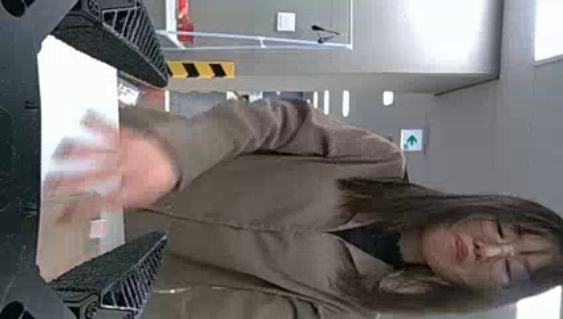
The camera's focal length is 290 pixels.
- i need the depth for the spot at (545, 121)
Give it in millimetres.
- 1695 mm
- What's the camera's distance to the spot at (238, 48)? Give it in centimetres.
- 198 cm
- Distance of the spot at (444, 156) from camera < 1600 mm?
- Nope
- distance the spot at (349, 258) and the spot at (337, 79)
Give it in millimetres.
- 1888 mm
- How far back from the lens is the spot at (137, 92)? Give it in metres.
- 1.93 m
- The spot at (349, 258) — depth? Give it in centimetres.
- 52 cm
